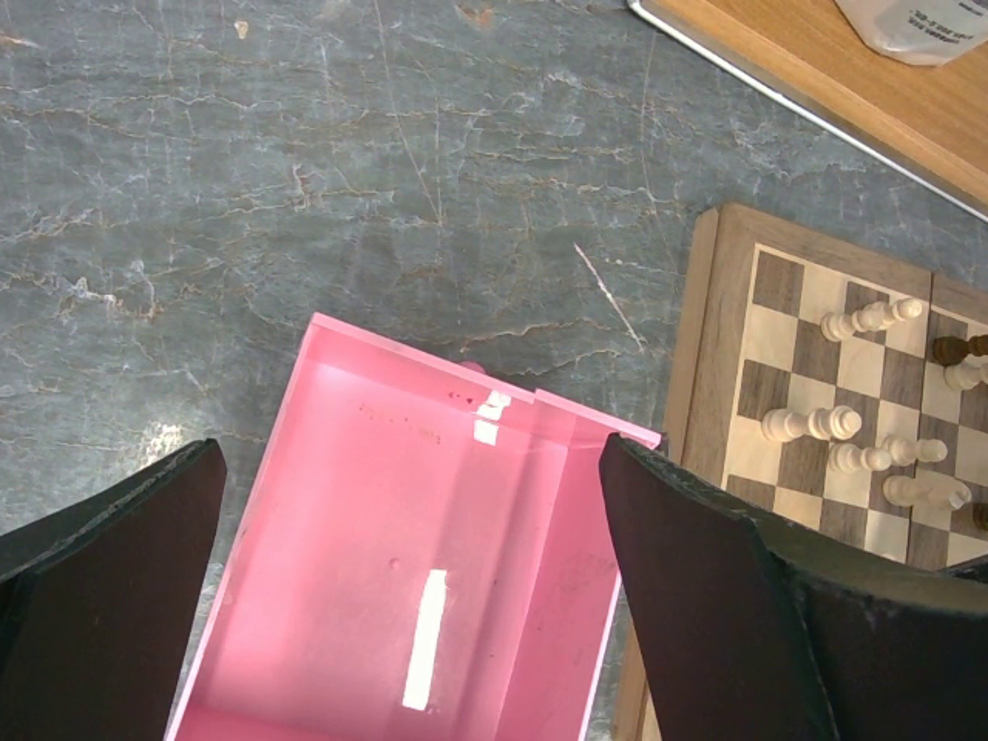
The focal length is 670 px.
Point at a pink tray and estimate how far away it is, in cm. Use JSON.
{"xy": [411, 616], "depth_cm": 30.9}
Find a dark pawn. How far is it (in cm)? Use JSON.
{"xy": [951, 348], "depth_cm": 37.9}
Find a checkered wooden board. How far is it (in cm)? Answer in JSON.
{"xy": [806, 371], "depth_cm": 35.7}
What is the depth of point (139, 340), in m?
0.298
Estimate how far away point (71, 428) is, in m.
0.287
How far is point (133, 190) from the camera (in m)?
0.305
